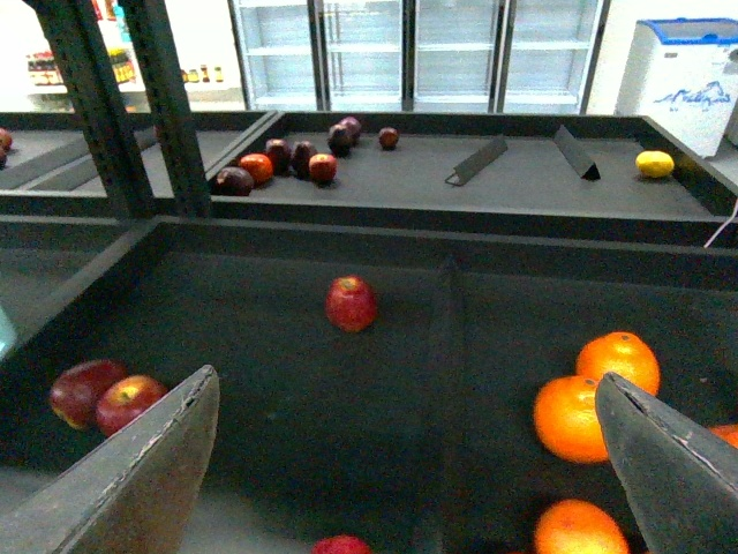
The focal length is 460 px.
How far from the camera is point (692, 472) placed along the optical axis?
0.074m

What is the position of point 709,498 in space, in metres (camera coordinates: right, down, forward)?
(0.053, 0.034, 0.071)

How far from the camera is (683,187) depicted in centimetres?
117.0

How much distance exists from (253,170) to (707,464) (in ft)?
4.111

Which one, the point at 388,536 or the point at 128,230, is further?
the point at 128,230

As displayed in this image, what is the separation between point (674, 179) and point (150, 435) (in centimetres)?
145.4

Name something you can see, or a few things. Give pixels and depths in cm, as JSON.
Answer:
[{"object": "lemon", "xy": [654, 164], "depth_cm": 120.3}]

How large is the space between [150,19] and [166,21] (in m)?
0.040

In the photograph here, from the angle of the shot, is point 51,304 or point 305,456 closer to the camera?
point 305,456

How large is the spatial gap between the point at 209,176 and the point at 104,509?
1182mm

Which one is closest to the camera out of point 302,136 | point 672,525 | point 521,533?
point 672,525

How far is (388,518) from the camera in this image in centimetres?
46.9

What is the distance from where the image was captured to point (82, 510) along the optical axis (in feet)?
0.198

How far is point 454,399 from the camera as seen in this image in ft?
1.930

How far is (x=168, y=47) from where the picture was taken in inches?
31.35

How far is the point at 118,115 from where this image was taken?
0.876 metres

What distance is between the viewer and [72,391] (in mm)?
554

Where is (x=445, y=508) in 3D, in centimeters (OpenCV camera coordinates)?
(7.8, 23.2, 47.0)
